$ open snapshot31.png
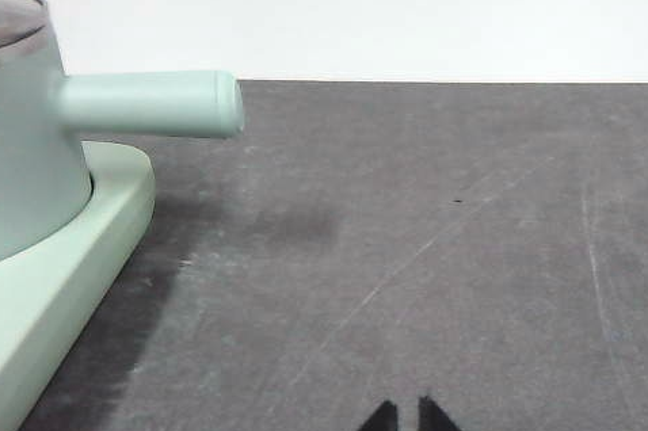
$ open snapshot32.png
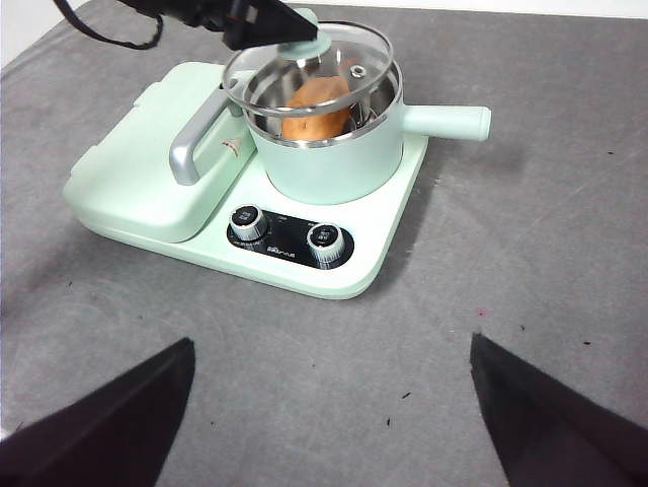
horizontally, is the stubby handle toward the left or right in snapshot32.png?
right

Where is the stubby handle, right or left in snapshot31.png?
left

